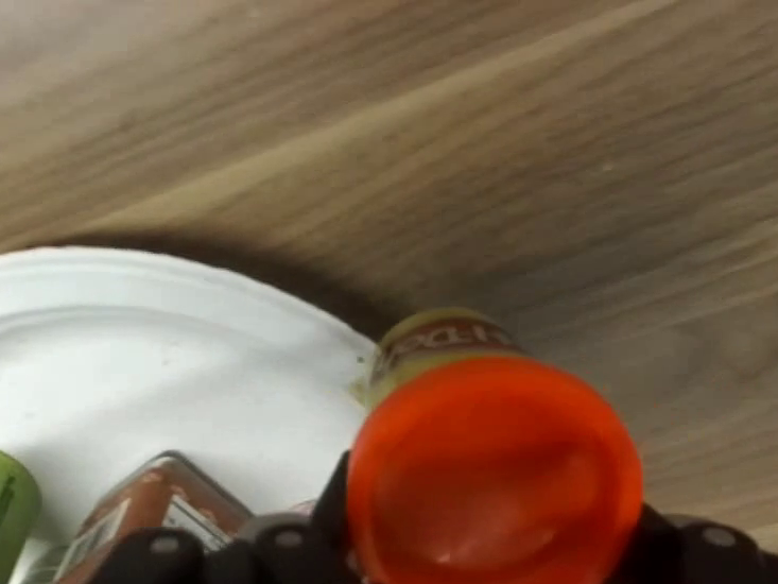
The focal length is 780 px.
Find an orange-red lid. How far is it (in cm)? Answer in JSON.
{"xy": [496, 487], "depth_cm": 14.3}
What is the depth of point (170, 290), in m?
0.189
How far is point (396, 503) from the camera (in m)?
0.144
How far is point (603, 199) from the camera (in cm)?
18.9
